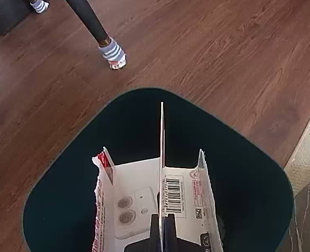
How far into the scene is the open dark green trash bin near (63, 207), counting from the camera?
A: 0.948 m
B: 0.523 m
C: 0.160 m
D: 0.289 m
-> D
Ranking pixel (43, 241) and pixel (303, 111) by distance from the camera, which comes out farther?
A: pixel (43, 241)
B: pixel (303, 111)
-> B
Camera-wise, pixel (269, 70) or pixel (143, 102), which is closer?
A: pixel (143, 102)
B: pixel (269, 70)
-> A
